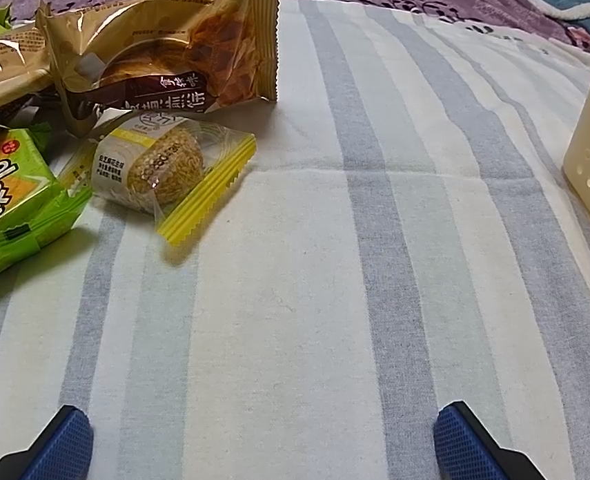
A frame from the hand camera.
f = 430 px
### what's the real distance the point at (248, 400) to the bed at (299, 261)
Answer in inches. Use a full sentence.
A string stretched from the point at (248, 400) to the bed at (299, 261) would measure 2.0 in.

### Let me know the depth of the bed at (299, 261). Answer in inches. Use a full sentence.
The picture puts the bed at (299, 261) at a depth of 5.6 in.

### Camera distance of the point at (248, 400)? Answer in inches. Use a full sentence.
In camera coordinates, the point at (248, 400) has a depth of 4.3 in.

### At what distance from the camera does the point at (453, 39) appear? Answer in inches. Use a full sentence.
Relative to the camera, the point at (453, 39) sits at a depth of 13.5 in.

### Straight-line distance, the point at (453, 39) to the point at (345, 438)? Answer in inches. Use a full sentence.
A straight line from the point at (453, 39) to the point at (345, 438) would be 14.3 in long.

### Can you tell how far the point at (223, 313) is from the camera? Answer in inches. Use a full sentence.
Judging by eye, the point at (223, 313) is 5.0 in from the camera.

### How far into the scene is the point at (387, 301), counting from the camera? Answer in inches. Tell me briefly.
The point at (387, 301) sits 5.3 in from the camera.

